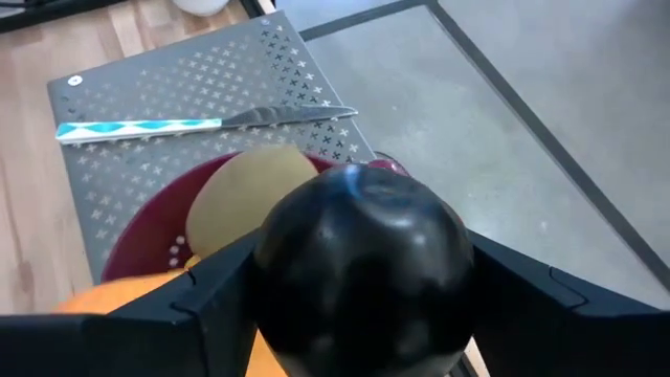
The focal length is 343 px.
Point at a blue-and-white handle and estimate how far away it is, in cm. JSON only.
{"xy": [199, 124], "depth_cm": 26.7}
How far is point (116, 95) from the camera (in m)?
0.281
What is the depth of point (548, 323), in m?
0.062
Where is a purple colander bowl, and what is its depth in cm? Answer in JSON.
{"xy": [137, 224], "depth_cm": 17.0}
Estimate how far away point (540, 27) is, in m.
1.754
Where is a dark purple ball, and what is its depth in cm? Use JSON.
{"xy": [362, 266], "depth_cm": 6.7}
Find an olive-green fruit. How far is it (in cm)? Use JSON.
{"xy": [246, 194], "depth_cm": 14.9}
